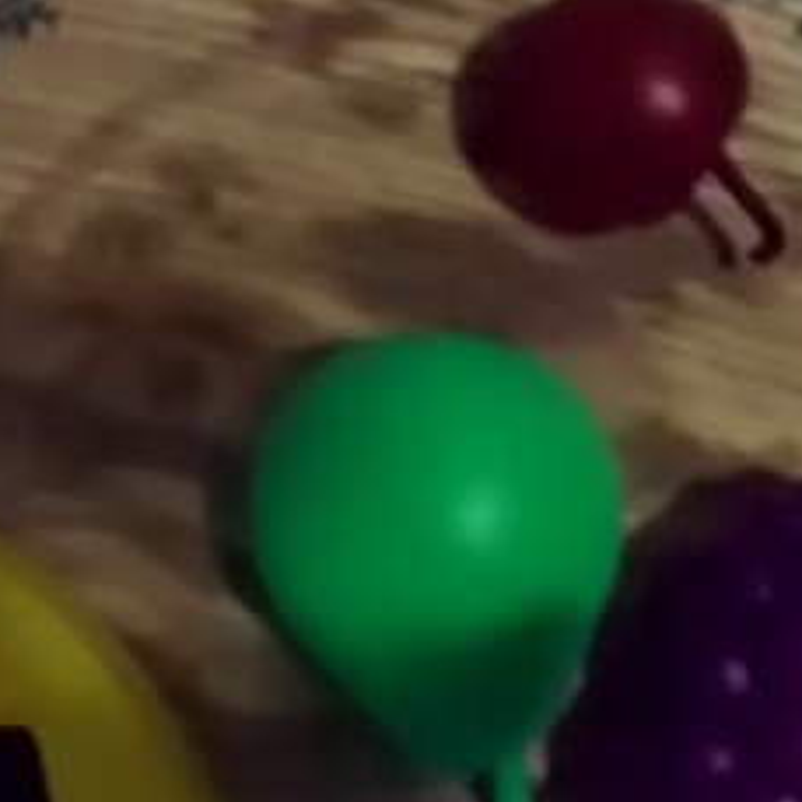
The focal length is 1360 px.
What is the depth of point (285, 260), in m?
0.278
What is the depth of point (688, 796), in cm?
24.9
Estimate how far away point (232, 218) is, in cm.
27.6
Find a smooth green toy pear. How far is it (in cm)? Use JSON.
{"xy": [436, 471], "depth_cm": 22.5}
